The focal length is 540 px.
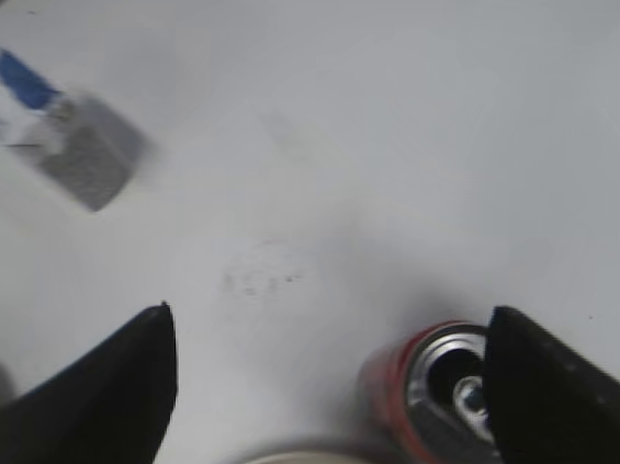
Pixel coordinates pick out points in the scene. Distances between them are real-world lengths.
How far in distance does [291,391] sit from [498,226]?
172mm

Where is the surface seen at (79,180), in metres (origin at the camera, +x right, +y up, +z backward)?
(-0.136, 0.031, -0.322)

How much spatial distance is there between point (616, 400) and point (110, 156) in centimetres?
31.1

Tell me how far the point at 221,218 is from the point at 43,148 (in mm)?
121

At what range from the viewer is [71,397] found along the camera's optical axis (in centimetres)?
8.4

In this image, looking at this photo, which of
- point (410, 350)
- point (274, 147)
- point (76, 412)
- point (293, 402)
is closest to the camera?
point (76, 412)

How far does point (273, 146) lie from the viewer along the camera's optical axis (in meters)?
0.380

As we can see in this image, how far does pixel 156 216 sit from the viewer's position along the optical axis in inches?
14.61

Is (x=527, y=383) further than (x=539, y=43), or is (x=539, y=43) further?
(x=539, y=43)

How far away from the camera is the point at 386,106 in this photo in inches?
15.30

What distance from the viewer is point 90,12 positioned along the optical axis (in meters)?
0.415

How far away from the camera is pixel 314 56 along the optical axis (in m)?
0.401

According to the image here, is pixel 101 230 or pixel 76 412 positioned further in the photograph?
pixel 101 230

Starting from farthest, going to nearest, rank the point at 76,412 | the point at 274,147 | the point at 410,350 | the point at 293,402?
the point at 274,147 > the point at 293,402 > the point at 410,350 > the point at 76,412

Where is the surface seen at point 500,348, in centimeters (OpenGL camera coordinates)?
(3.8, -2.3, -10.9)

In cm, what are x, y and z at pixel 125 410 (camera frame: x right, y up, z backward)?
(-3.2, -3.1, -9.7)

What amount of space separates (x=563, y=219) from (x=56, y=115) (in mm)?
315

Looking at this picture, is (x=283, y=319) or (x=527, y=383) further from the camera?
(x=283, y=319)

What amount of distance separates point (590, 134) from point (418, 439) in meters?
0.277

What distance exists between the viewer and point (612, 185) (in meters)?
0.367

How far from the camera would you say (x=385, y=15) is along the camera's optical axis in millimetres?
414

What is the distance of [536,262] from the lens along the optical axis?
35.3 cm

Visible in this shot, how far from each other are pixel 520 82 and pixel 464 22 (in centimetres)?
6.6
